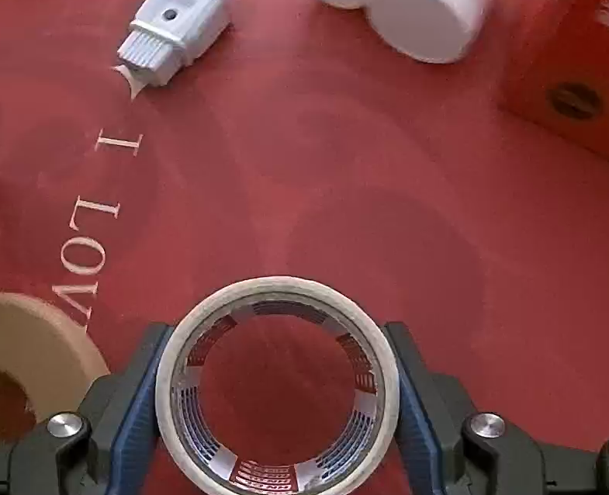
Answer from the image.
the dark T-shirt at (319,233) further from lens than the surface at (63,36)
I can't find the dark T-shirt in this picture.
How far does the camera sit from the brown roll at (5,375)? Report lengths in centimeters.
13.1 cm
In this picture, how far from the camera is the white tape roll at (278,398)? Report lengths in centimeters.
14.1 cm
